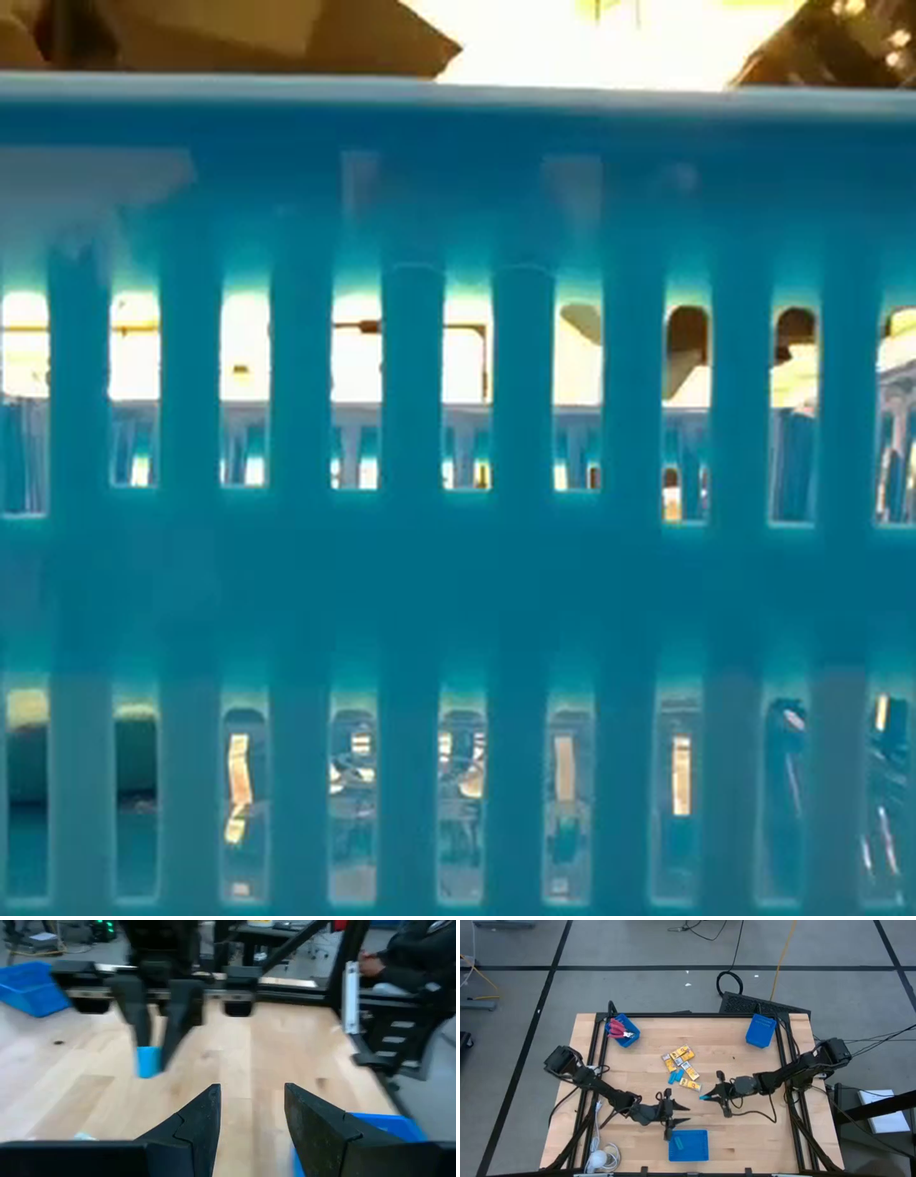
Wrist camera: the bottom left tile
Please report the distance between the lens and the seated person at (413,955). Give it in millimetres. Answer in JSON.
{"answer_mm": 909}
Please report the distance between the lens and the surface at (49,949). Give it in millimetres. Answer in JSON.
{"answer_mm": 3346}
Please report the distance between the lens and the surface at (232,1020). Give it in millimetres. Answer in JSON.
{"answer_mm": 450}
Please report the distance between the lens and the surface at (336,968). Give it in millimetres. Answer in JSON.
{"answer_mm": 479}
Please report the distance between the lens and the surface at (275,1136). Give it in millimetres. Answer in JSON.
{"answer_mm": 250}
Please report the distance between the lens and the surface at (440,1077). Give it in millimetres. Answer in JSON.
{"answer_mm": 1548}
